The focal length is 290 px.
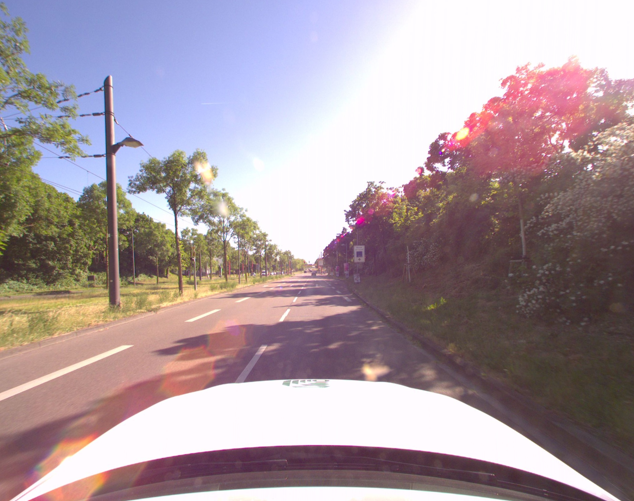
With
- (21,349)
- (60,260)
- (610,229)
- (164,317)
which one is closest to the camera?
(21,349)

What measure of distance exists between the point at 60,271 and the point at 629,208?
43979mm

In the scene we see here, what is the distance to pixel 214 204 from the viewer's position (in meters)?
15.9

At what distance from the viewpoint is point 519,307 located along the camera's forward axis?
6.55m

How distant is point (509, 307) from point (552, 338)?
2.13 metres

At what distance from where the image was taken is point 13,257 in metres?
33.4

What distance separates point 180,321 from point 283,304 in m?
5.39

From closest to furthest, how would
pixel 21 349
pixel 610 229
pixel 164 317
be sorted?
pixel 21 349
pixel 610 229
pixel 164 317

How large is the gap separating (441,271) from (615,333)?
37.9 ft

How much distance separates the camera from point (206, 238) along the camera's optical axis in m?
52.4

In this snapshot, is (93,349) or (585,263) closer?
(93,349)

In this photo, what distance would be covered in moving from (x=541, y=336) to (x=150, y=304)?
11.7 m

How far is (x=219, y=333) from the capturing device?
7.04 m

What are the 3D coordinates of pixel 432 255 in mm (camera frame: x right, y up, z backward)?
(7249, -378, -18744)

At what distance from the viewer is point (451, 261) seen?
17.5m

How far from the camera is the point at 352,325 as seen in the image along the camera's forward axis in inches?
320

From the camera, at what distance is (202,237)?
44504 mm

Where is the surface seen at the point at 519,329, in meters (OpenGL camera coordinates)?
(4.25, -1.65, -6.22)

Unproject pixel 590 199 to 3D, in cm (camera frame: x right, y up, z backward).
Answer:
(581, 104, -656)

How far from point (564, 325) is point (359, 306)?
735 centimetres

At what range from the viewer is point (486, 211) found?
13.2 metres

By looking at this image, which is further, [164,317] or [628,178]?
[164,317]

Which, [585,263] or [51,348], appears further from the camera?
[585,263]
